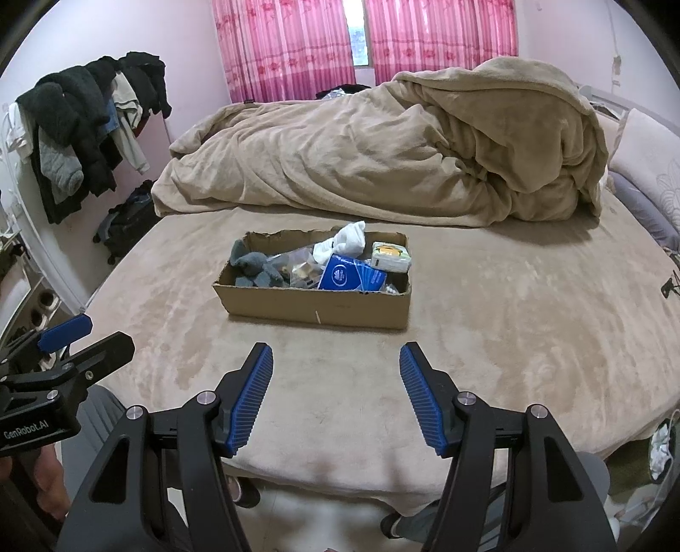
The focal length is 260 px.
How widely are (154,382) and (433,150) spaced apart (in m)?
0.616

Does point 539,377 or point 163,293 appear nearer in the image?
point 539,377

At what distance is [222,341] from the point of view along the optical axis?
1.095 feet

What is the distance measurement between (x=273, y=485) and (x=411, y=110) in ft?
3.229

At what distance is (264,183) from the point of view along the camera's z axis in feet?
1.771

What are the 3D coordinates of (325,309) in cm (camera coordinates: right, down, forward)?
(-1.2, 3.7, 31.0)

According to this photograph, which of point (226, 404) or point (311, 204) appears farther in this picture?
point (311, 204)

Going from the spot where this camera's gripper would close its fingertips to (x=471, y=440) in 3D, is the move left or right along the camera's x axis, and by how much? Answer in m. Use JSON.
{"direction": "right", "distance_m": 0.038}

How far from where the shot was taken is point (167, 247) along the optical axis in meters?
0.533

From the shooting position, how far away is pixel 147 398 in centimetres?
27.6

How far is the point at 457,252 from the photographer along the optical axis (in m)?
0.424

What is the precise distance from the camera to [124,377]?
0.296 meters

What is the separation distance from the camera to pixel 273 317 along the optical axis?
345mm

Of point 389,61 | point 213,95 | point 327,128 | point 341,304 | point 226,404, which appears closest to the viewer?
point 226,404

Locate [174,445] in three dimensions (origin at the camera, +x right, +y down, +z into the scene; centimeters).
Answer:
(-5.4, 5.6, 6.2)

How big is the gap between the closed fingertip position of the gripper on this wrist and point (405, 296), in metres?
0.162

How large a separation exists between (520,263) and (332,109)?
61.9 centimetres

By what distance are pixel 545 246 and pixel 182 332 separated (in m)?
0.693

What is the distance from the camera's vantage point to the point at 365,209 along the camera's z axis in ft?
1.641

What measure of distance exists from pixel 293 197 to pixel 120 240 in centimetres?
128.8

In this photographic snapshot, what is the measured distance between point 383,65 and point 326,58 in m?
0.566

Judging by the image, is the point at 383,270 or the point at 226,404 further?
the point at 383,270

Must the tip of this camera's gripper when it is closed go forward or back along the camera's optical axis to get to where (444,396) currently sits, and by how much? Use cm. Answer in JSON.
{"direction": "back", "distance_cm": 5.0}

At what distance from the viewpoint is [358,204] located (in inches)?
19.80

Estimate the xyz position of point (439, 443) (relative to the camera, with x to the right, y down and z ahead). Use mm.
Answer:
(32, 51, 64)

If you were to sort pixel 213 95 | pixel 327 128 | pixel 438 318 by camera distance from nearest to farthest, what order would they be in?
pixel 438 318 → pixel 327 128 → pixel 213 95

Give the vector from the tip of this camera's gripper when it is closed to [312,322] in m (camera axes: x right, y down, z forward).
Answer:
(-0.033, 0.021, 0.211)
